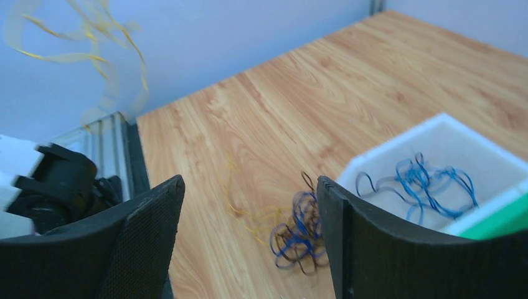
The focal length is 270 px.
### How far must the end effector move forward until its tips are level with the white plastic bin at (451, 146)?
5.3 inches

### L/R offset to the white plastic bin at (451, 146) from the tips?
right 9.5 inches

